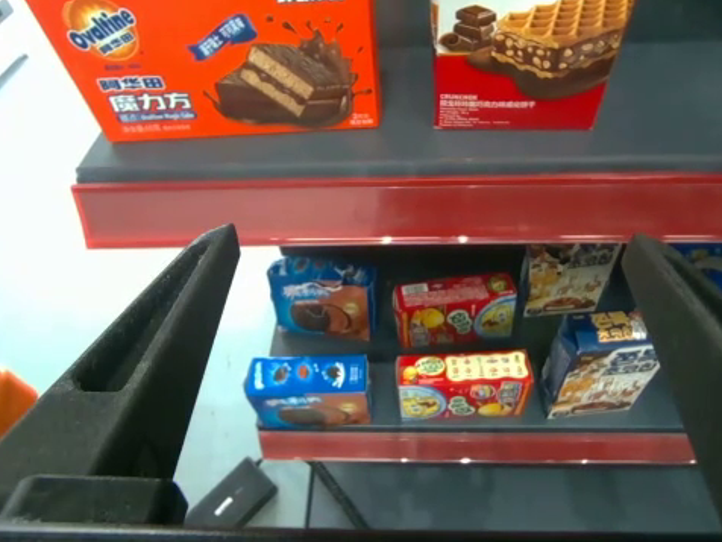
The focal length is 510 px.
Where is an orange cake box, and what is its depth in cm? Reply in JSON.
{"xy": [194, 66], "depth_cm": 27.3}
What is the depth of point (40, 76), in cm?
190.2
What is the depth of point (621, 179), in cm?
27.7
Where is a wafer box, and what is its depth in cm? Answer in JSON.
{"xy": [528, 47], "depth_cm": 26.1}
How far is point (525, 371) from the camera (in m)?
0.547
